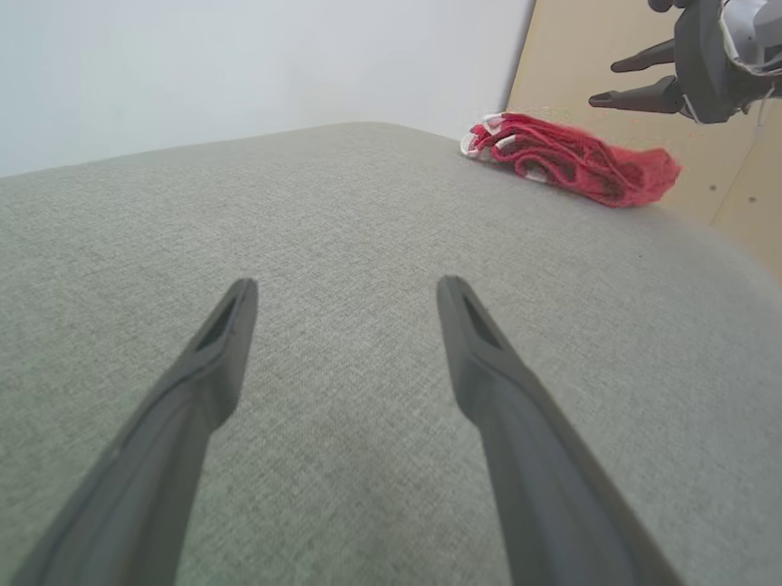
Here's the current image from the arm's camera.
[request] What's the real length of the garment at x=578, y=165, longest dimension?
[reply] That's around 19cm.
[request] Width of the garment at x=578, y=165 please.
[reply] About 6cm.
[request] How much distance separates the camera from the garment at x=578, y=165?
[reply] 37cm from the camera.
